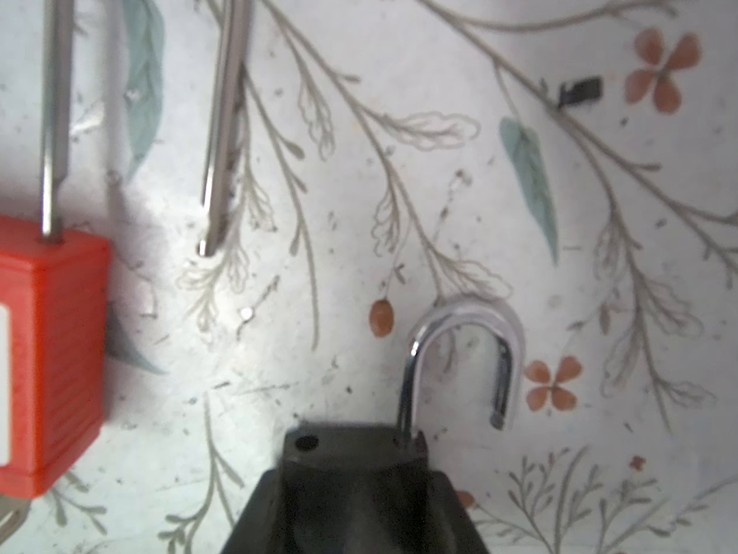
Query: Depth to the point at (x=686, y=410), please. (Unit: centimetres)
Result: Close to 9.4 cm.
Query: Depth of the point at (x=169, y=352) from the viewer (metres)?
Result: It's roughly 0.088 m from the lens.
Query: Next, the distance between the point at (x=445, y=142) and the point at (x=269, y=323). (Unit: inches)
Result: roughly 2.0 in
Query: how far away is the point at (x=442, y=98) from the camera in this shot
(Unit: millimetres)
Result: The camera is 74 mm from the point at (x=442, y=98).
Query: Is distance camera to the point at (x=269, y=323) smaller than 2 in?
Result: No.
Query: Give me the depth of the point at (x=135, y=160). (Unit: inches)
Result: Its depth is about 3.0 in.
